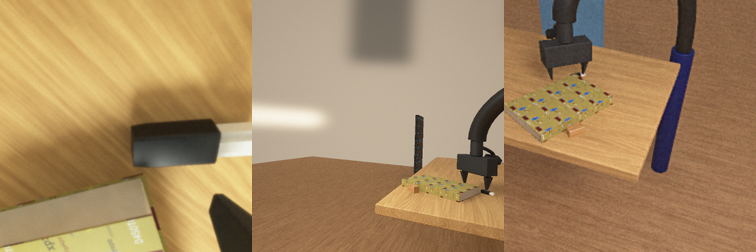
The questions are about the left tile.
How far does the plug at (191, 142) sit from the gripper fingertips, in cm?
approx. 4.5 cm
